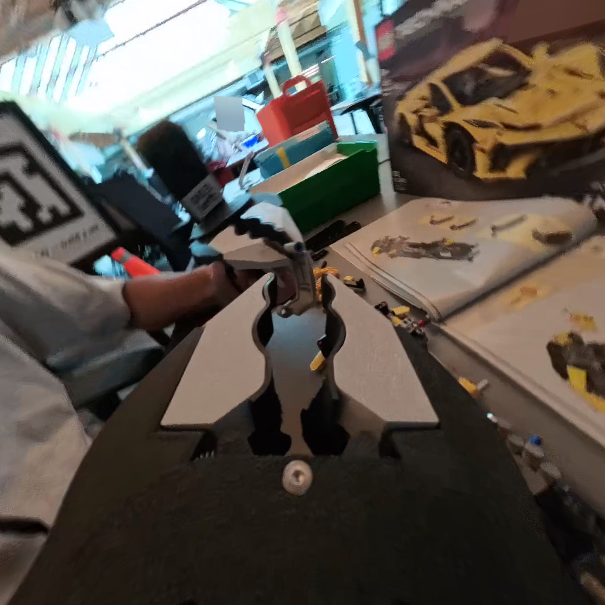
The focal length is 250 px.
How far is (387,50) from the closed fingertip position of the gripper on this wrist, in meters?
0.47

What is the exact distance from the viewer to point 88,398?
423 mm

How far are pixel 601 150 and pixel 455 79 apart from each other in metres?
0.19

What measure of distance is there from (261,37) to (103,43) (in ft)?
8.85

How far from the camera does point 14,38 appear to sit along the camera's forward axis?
10.716 ft

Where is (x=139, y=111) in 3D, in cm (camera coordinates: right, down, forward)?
(-307.8, -360.8, 480.0)

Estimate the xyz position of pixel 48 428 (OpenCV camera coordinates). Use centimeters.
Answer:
(-28.6, 14.2, 28.6)

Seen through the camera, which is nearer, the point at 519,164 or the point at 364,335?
the point at 364,335

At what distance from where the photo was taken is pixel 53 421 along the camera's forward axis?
0.29m

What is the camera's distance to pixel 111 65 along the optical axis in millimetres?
4284

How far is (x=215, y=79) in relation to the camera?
4839 millimetres

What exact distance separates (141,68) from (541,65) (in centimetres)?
644.6

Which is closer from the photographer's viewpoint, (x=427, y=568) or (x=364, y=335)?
(x=427, y=568)

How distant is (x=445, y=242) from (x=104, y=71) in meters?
6.57

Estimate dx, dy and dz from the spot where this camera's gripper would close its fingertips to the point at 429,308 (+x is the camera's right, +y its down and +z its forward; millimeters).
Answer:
(126, 21, 98)

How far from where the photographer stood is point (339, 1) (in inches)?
173.15

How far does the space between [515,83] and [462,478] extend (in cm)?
40.6

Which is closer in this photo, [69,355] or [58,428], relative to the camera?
[58,428]

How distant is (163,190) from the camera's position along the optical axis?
4.05 meters

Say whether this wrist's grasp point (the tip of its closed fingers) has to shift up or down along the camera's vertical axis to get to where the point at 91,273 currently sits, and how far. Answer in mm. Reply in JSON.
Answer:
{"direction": "up", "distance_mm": 48}

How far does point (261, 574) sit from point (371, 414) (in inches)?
1.49

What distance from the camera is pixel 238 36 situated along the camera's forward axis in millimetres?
4577

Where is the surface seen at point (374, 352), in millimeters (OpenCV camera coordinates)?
(24, 16, 83)

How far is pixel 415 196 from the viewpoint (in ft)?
1.62

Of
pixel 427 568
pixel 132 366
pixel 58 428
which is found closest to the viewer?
pixel 427 568

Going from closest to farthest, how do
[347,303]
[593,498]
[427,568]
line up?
[427,568] < [347,303] < [593,498]

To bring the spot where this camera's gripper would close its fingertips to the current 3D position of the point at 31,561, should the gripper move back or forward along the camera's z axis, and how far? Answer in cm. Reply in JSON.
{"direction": "forward", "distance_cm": 6.8}
